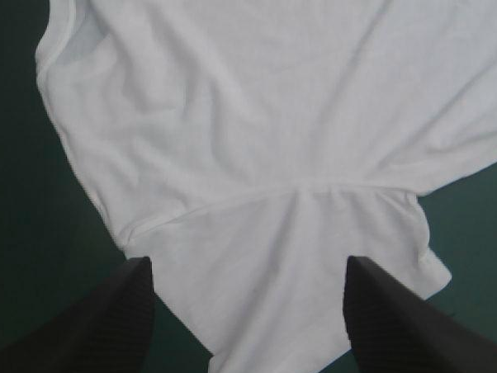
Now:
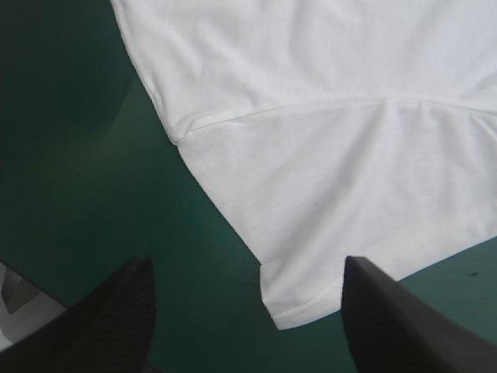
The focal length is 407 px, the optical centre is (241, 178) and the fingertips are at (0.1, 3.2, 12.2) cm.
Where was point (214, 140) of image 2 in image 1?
[155, 242]
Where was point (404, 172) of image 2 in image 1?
[328, 250]
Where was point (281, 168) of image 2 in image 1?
[218, 260]
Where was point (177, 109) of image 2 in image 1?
[120, 218]
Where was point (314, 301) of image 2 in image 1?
out of view
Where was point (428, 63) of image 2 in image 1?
[331, 150]
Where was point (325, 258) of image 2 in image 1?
[266, 345]
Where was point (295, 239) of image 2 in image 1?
[239, 327]
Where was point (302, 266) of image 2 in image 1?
[244, 356]
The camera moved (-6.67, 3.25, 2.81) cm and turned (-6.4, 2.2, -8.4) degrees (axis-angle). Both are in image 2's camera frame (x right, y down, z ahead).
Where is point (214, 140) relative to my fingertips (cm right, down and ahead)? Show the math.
Match in image 1: (155, 242)
Lens distortion: small
Corrected for the turn = (155, 242) rotated by (6.4, -2.2, 8.4) degrees = (134, 182)
Shift in x = 134 − 214 = -80 px
Pixels from centre = 134 − 241 = -107 px
Depth = (focal length × move right − pixels from centre × move ahead) / shift = (407 × (-6.67) − (-107) × 2.81) / (-80) = (-2714.69 − (-300.67)) / (-80) = -2414.02 / (-80) = 30.2 cm
Right of the camera = (x − centre x) × depth / focal length = (214 − 241) × 30.2 / 407 = -2.0 cm
Down from the camera = (y − centre y) × depth / focal length = (140 − 178) × 30.2 / 407 = -2.8 cm
Offset = (right, down, depth) − fingertips = (-2.0, -2.8, 30.2) − (0.1, 3.2, 12.2) = (-2.1, -6.0, 18.0) cm
If I closed now, would that point be between the fingertips? no
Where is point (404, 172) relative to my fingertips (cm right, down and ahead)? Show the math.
Match in image 1: (328, 250)
Lens distortion: small
Corrected for the turn = (328, 250) rotated by (6.4, -2.2, 8.4) degrees = (303, 214)
Shift in x = 303 − 404 = -101 px
Pixels from centre = 303 − 241 = 62 px
Depth = (focal length × move right − pixels from centre × move ahead) / shift = (407 × (-6.67) − 62 × 2.81) / (-101) = (-2714.69 − 174.22) / (-101) = -2888.91 / (-101) = 28.6 cm
Right of the camera = (x − centre x) × depth / focal length = (404 − 241) × 28.6 / 407 = 11.5 cm
Down from the camera = (y − centre y) × depth / focal length = (172 − 178) × 28.6 / 407 = -0.4 cm
Offset = (right, down, depth) − fingertips = (11.5, -0.4, 28.6) − (0.1, 3.2, 12.2) = (11.4, -3.6, 16.4) cm
If I closed now, would that point be between the fingertips? no
